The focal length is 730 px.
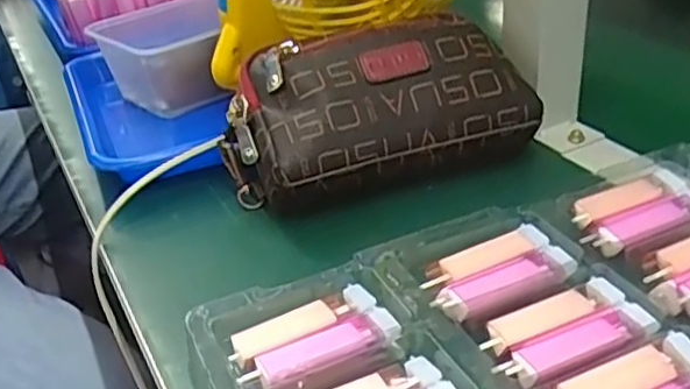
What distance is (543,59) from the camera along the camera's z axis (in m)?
0.488

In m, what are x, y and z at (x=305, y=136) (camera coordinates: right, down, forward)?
(-0.023, -0.034, 0.425)

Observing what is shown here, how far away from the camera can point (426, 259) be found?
0.383 m

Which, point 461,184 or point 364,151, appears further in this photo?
point 461,184

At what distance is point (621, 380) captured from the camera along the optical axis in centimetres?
29.7

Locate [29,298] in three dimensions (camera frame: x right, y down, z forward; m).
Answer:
(-0.335, 0.110, 0.764)

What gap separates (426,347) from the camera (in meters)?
0.323

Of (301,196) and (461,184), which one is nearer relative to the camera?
(301,196)

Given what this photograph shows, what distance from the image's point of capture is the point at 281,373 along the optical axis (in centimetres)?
31.6

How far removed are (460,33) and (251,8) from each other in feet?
0.457

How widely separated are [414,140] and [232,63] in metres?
0.151

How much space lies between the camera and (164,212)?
1.570 feet

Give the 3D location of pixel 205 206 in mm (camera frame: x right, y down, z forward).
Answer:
(-91, 8, 474)

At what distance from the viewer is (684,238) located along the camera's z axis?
0.377 meters

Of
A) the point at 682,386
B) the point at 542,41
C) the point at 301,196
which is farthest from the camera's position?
the point at 542,41

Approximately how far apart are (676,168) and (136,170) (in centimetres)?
33.5

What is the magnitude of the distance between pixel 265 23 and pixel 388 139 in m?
0.139

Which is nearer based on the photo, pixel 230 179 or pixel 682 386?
pixel 682 386

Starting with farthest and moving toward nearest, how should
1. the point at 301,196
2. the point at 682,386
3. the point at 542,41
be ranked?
the point at 542,41
the point at 301,196
the point at 682,386

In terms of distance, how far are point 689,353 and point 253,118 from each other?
0.265 metres

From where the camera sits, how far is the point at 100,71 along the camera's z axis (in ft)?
2.252

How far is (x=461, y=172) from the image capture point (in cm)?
48.2

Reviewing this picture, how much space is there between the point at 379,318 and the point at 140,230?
0.198 meters
